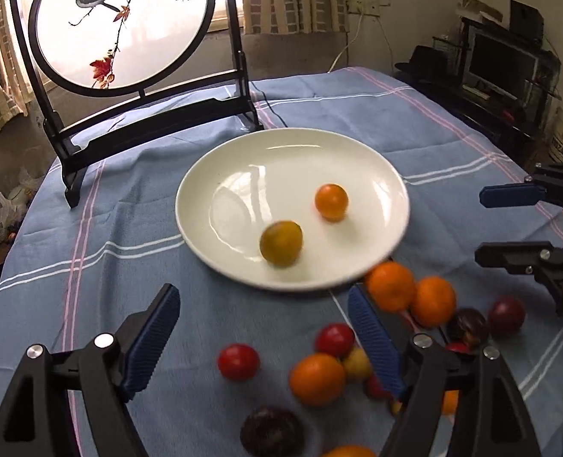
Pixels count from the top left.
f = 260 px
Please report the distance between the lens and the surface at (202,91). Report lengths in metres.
0.565 metres
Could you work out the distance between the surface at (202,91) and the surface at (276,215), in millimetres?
463 millimetres
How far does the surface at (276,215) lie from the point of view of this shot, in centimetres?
28.9 centimetres
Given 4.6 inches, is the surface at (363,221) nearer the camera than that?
no
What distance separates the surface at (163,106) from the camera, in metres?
0.519 metres
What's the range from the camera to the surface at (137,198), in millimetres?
324 millimetres
